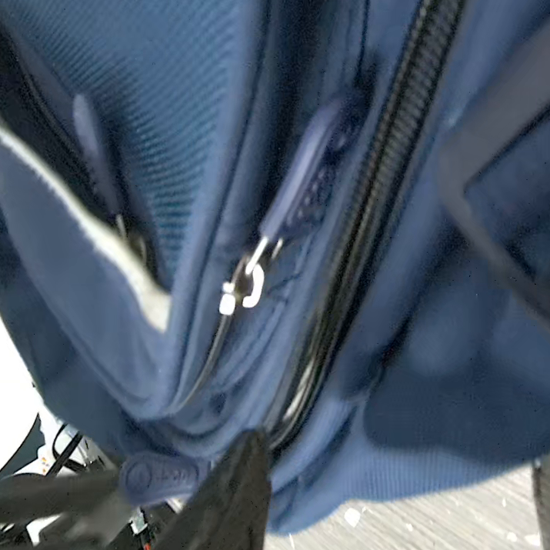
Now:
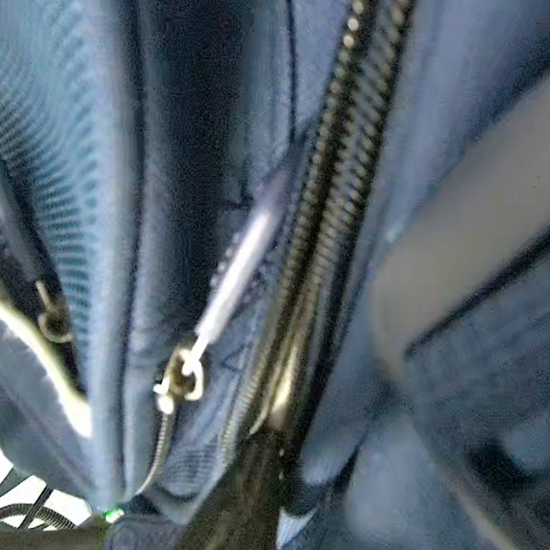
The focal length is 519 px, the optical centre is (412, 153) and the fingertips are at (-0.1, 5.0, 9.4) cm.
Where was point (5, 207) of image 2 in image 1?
[100, 150]
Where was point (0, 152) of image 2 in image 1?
[100, 107]
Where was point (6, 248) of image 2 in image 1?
[95, 185]
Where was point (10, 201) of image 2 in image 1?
[105, 147]
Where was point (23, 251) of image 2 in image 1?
[110, 187]
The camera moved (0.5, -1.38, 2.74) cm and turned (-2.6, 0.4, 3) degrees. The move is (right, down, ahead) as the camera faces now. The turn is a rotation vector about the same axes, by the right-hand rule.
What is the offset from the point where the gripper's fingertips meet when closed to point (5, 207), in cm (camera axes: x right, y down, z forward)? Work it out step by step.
Same point in image 1: (100, 150)
Lens distortion: small
With the camera's turn undone = (100, 150) rotated by (2.6, -0.4, -3) degrees = (95, 143)
Parallax in x = 95 - 5 = 90 px
Pixels from centre = 95 - 412 = -317 px
Depth = (focal length × move right - pixels from centre × move ahead) / parallax = (519 × 0.5 - (-317) × 2.74) / 90 = (259.5 - (-868.58)) / 90 = 1128.08 / 90 = 12.5 cm
Right of the camera = (x - centre x) × depth / focal length = (5 - 412) × 12.5 / 519 = -9.8 cm
Down from the camera = (y - centre y) × depth / focal length = (207 - 153) × 12.5 / 519 = 1.3 cm
Offset = (right, down, depth) - fingertips = (-9.8, 1.3, 12.5) - (-0.1, 5.0, 9.4) = (-9.7, -3.7, 3.1) cm
Would the fingertips close on that exact spot? no
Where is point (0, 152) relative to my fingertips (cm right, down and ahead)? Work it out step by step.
Same point in image 1: (100, 107)
Lens distortion: small
With the camera's turn undone = (100, 107) rotated by (2.6, -0.4, -3) degrees = (91, 100)
Parallax in x = 91 - 0 = 91 px
Pixels from centre = 91 - 412 = -321 px
Depth = (focal length × move right - pixels from centre × move ahead) / parallax = (519 × 0.5 - (-321) × 2.74) / 91 = (259.5 - (-879.54)) / 91 = 1139.04 / 91 = 12.5 cm
Right of the camera = (x - centre x) × depth / focal length = (0 - 412) × 12.5 / 519 = -9.9 cm
Down from the camera = (y - centre y) × depth / focal length = (152 - 153) × 12.5 / 519 = 0.0 cm
Offset = (right, down, depth) - fingertips = (-9.9, 0.0, 12.5) - (-0.1, 5.0, 9.4) = (-9.8, -5.0, 3.1) cm
Would the fingertips close on that exact spot? no
